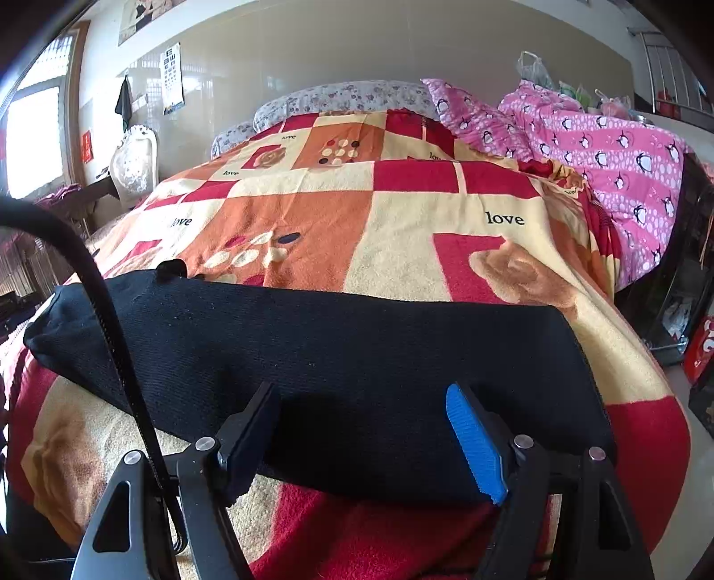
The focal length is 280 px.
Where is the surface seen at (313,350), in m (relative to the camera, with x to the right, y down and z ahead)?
(-0.023, 0.017, 0.137)

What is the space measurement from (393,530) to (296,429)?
0.191 ft

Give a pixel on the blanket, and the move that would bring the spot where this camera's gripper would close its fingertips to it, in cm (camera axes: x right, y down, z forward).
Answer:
(402, 214), offset (5.5, -16.9, 20.8)

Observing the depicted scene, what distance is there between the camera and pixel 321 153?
742 mm

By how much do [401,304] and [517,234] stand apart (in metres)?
0.230

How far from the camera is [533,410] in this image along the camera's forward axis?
0.329 feet

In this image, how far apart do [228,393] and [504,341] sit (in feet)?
0.460

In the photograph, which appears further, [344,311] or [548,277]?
[548,277]

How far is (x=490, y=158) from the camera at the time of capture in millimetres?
820

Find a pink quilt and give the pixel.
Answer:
(603, 147)

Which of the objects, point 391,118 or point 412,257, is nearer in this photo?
point 412,257

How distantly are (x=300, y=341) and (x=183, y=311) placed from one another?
0.098 metres

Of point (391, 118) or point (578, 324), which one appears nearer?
point (578, 324)

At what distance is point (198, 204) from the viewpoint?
0.408 meters

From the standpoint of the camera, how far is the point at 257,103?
1.080 metres

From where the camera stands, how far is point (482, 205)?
0.335 m

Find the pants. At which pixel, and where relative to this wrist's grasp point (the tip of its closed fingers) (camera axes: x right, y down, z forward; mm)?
(335, 357), offset (-13, -17, 3)

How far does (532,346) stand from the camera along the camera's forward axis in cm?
12.2

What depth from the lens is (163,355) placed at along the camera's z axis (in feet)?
0.443

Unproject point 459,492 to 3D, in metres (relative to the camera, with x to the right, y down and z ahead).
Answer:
(0.038, 0.067, 0.084)

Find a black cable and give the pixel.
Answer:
(103, 321)
